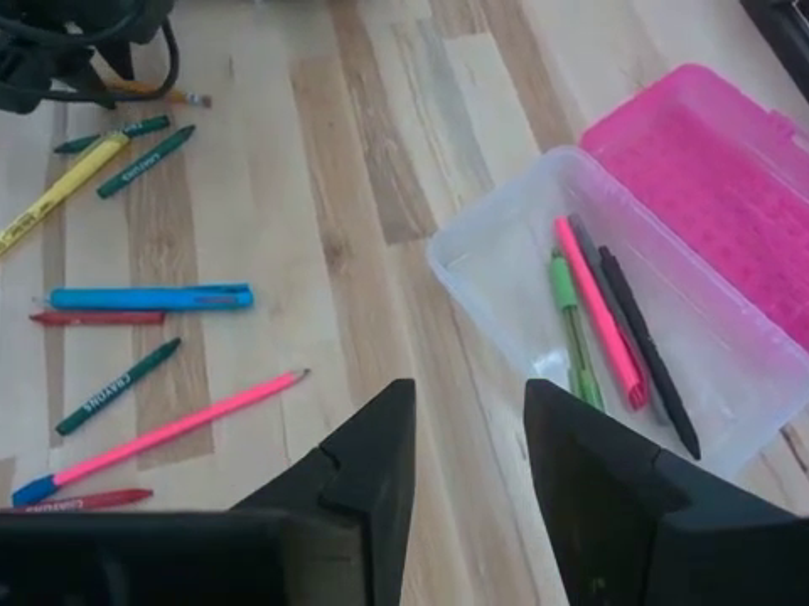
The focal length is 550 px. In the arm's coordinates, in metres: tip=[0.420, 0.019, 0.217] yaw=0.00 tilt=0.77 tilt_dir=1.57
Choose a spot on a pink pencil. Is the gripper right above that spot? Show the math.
Pink pencil: pixel (167, 433)
Going straight down, the gripper lands at: (435, 496)
Offset right in the image ≈ -0.162 m
Offset up in the image ≈ 0.035 m
Image right, in the arm's axes = (cos(yaw), sin(yaw)) = (cos(0.00), sin(0.00)) = (1.000, 0.000)
Image up, in the arm's axes = (-sin(yaw), cos(yaw)) = (0.000, 1.000)
Move = offset right · image right + offset up · image up = -0.162 · (1.000, 0.000) + 0.035 · (0.000, 1.000) = (-0.162, 0.035) m
New position = tip + move = (0.420, 0.019) + (-0.162, 0.035) = (0.258, 0.054) m
Length of the move = √((-0.162)² + 0.035²) = 0.166 m
Lined up (within 0.02 m)? 0.166 ≥ 0.02, so no
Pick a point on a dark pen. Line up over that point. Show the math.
Dark pen: pixel (646, 344)
Going straight down, the gripper lands at: (435, 496)
Offset right in the image ≈ 0.132 m
Offset up in the image ≈ 0.089 m
Image right, in the arm's axes = (cos(yaw), sin(yaw)) = (cos(0.00), sin(0.00)) = (1.000, 0.000)
Image up, in the arm's axes = (-sin(yaw), cos(yaw)) = (0.000, 1.000)
Move = offset right · image right + offset up · image up = 0.132 · (1.000, 0.000) + 0.089 · (0.000, 1.000) = (0.132, 0.089) m
New position = tip + move = (0.420, 0.019) + (0.132, 0.089) = (0.552, 0.108) m
Length of the move = √(0.132² + 0.089²) = 0.159 m
Lined up before the move (within 0.02 m)? 0.159 ≥ 0.02, so no
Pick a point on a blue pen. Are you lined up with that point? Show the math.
Blue pen: pixel (149, 298)
Going straight down, the gripper lands at: (435, 496)
Offset right in the image ≈ -0.187 m
Offset up in the image ≈ 0.121 m
Image right, in the arm's axes = (cos(yaw), sin(yaw)) = (cos(0.00), sin(0.00)) = (1.000, 0.000)
Image up, in the arm's axes = (-sin(yaw), cos(yaw)) = (0.000, 1.000)
Move = offset right · image right + offset up · image up = -0.187 · (1.000, 0.000) + 0.121 · (0.000, 1.000) = (-0.187, 0.121) m
New position = tip + move = (0.420, 0.019) + (-0.187, 0.121) = (0.233, 0.140) m
Length of the move = √((-0.187)² + 0.121²) = 0.223 m
Lined up (within 0.02 m)? 0.223 ≥ 0.02, so no
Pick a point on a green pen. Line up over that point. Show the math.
Green pen: pixel (570, 320)
Going straight down, the gripper lands at: (435, 496)
Offset right in the image ≈ 0.088 m
Offset up in the image ≈ 0.108 m
Image right, in the arm's axes = (cos(yaw), sin(yaw)) = (cos(0.00), sin(0.00)) = (1.000, 0.000)
Image up, in the arm's axes = (-sin(yaw), cos(yaw)) = (0.000, 1.000)
Move = offset right · image right + offset up · image up = 0.088 · (1.000, 0.000) + 0.108 · (0.000, 1.000) = (0.088, 0.108) m
New position = tip + move = (0.420, 0.019) + (0.088, 0.108) = (0.508, 0.127) m
Length of the move = √(0.088² + 0.108²) = 0.139 m
Lined up before the move (within 0.02 m)? 0.139 ≥ 0.02, so no
